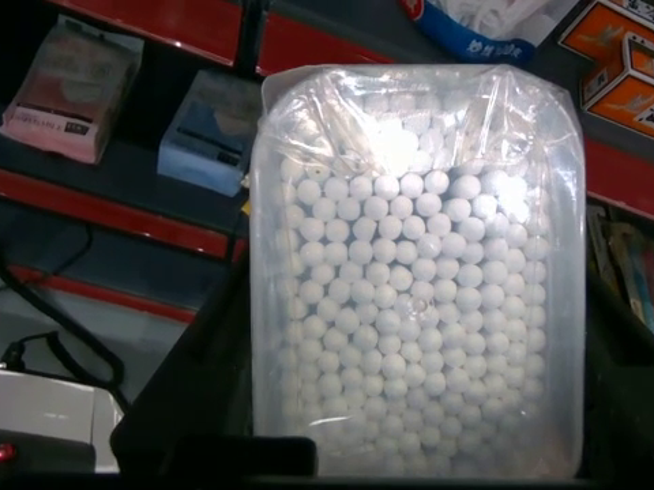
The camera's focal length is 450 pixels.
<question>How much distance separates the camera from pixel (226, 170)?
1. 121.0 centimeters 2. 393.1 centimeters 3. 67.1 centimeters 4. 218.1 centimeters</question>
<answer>3</answer>
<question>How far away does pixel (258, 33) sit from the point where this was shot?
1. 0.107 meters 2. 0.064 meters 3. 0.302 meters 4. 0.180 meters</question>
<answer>3</answer>
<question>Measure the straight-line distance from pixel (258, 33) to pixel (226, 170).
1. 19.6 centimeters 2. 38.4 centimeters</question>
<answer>2</answer>
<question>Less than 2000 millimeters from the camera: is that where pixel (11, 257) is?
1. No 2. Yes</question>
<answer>2</answer>
